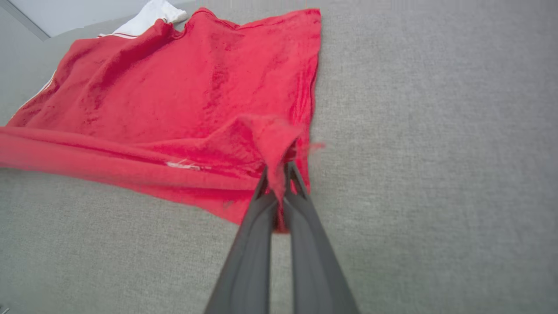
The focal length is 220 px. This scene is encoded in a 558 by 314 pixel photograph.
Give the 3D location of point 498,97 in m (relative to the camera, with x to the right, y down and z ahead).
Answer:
(0.183, -0.048, 0.167)

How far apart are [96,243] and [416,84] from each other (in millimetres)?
318

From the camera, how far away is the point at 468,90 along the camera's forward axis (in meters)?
0.174

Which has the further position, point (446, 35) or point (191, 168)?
point (446, 35)

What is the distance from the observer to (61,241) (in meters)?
0.191

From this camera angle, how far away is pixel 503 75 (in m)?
0.176

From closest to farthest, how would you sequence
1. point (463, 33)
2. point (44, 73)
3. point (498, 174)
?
point (498, 174), point (463, 33), point (44, 73)

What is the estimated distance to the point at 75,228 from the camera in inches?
7.57

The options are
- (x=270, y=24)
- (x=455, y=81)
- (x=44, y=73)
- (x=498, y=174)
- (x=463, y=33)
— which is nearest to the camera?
(x=498, y=174)

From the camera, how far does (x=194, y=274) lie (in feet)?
0.516

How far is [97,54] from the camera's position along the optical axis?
301mm

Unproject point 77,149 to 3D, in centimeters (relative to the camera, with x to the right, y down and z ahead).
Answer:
(-20.9, -0.6, 21.4)

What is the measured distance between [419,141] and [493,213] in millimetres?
66

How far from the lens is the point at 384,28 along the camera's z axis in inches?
8.99

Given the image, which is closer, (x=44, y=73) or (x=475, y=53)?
(x=475, y=53)

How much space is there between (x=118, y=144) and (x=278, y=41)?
20.2cm

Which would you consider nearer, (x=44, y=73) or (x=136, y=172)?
(x=136, y=172)

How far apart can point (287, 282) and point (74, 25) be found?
1.062 metres

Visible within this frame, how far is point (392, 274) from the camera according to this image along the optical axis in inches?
5.24

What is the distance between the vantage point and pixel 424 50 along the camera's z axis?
0.202m

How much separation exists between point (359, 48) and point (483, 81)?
0.370 ft

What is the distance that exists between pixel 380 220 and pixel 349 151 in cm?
5.5

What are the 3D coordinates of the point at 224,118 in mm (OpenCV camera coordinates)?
(-51, -35, 202)
